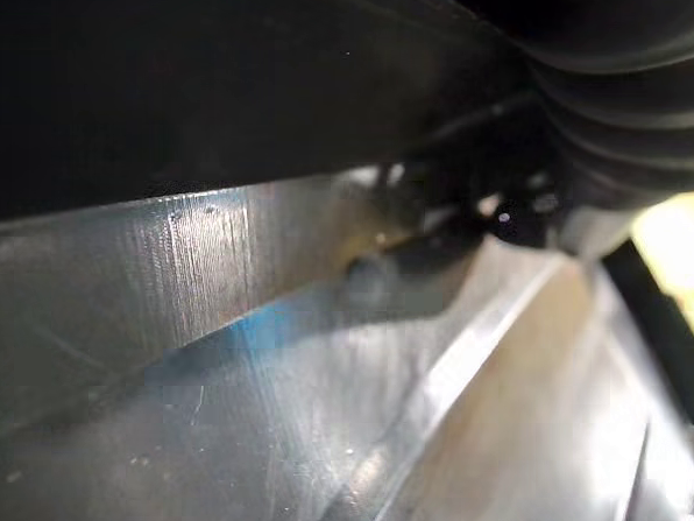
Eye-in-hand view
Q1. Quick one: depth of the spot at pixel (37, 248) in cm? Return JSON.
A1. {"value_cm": 6.7}

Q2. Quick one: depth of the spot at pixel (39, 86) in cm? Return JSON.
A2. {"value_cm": 5.8}

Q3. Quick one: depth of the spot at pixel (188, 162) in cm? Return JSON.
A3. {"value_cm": 7.6}

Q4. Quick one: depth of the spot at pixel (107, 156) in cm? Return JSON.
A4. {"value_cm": 6.7}

